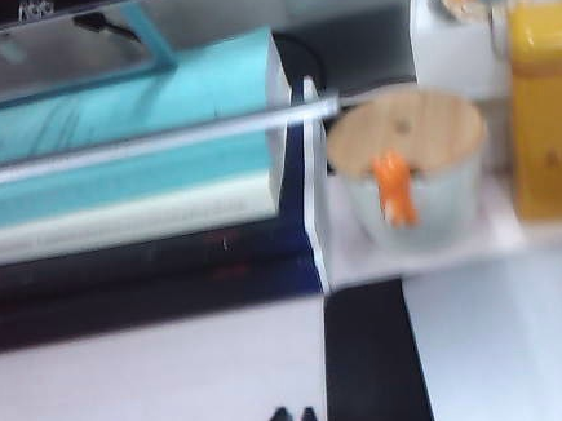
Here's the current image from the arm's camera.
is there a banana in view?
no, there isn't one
How far should the end effector advance along its axis to be level with the lidded white mug seen at (406, 184) (centimetres)?
22.4
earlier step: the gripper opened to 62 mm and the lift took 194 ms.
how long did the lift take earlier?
the lift took 194 ms.
Does the lidded white mug seen at (406, 184) lie on the left-hand or right-hand side of the gripper?
right
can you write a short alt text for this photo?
a blurry, tilted view of a shelf with thick books on one side and a pale container with a wooden lid on the other.
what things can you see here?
books, a pale container with a wooden lid, a small orange object, a yellow object, a white divider
